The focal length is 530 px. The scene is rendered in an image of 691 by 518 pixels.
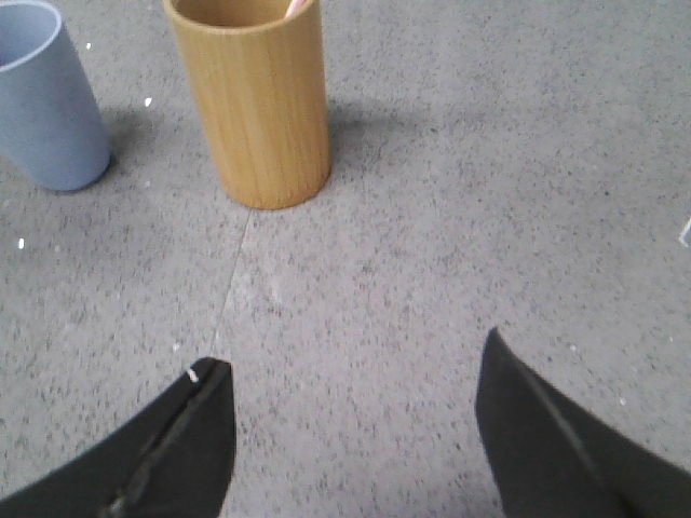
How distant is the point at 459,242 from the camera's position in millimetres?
338

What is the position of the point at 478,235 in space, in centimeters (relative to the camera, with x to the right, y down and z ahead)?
(8.7, -0.7, 34.0)

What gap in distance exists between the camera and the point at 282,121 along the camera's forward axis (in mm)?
303

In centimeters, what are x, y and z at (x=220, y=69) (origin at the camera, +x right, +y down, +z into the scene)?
(-6.2, -9.0, 27.3)

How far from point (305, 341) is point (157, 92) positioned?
0.268 m

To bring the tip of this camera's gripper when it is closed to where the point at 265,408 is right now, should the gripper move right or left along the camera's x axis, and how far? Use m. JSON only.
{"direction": "left", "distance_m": 0.044}

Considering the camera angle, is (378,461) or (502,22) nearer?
(378,461)

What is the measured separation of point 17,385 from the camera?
296 mm

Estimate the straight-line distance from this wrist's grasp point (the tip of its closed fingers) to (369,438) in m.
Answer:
0.165

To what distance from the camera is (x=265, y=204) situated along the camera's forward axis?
35.5 centimetres

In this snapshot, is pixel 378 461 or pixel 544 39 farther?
pixel 544 39

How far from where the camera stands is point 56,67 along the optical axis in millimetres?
311

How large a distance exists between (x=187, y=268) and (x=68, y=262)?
0.078 m

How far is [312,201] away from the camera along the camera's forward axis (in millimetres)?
364

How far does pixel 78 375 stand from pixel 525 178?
0.305m

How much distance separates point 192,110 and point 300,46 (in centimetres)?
18.2

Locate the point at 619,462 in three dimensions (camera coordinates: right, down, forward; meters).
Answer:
(0.037, 0.029, 0.071)

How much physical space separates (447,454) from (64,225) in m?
0.285

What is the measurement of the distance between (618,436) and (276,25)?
23.6 cm

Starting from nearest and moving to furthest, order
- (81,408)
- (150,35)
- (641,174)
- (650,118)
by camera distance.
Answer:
(81,408), (641,174), (650,118), (150,35)

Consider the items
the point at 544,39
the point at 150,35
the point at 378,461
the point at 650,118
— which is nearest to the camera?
the point at 378,461

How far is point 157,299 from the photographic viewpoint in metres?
0.324

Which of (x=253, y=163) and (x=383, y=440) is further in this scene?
(x=253, y=163)

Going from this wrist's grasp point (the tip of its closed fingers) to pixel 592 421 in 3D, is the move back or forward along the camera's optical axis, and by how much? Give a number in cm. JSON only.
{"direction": "back", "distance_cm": 3.4}

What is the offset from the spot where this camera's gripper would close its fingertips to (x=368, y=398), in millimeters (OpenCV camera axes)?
(11, 48, 164)

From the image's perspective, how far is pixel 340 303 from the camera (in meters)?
0.315

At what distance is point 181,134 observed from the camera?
1.353 feet
